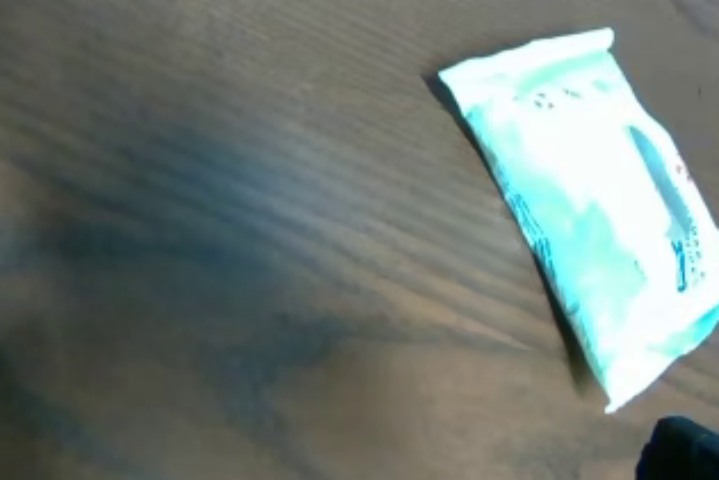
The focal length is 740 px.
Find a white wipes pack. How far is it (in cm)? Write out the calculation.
Location: (596, 184)
Edges: (526, 47), (681, 355)
Apparent size = sqrt((681 - 526)^2 + (355 - 47)^2) = 345 px
Actual size ≈ 11.9 cm
Depth = focal length * actual size / apparent size = 740 * 11.9 / 345 = 25.5 cm
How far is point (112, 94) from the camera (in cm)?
21.6
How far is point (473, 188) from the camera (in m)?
0.258
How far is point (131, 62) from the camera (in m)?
0.222
